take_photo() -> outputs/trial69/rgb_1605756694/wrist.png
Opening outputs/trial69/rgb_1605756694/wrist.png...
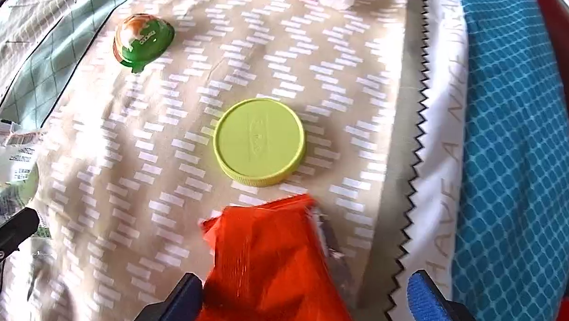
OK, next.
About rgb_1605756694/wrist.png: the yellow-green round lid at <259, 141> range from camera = 163 millimeters
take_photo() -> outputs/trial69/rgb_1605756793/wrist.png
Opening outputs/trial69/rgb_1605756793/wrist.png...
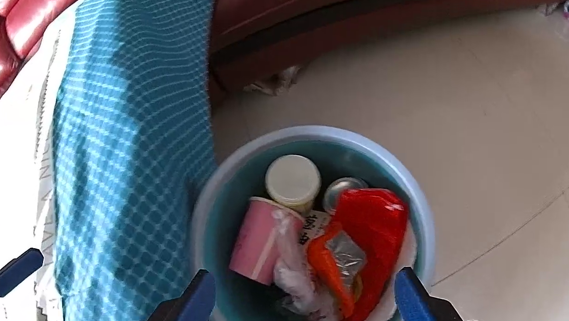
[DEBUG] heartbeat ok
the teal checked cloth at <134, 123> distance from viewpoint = 221 millimeters
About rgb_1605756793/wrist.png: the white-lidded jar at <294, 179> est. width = 58 millimeters
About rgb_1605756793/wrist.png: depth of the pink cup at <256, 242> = 298 millimeters
